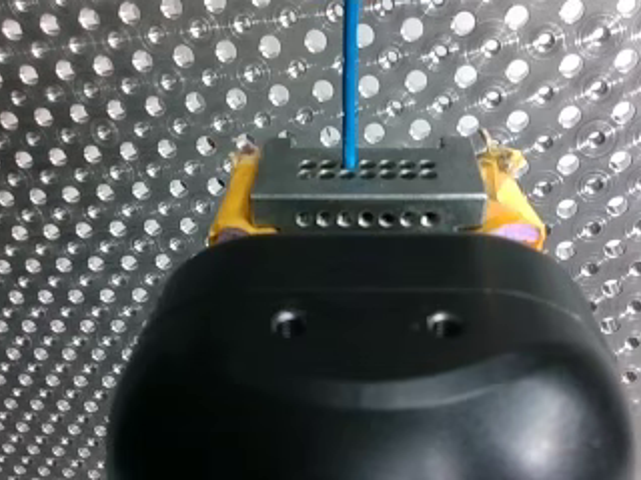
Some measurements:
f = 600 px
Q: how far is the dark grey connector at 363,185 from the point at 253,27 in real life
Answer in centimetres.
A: 15.8 centimetres
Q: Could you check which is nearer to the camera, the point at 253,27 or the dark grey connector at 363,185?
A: the dark grey connector at 363,185
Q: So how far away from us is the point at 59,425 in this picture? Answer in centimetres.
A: 40.3 centimetres
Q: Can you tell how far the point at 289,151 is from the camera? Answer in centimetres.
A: 13.6 centimetres
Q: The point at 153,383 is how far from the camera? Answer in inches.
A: 3.0 inches
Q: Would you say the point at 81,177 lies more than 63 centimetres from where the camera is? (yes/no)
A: no
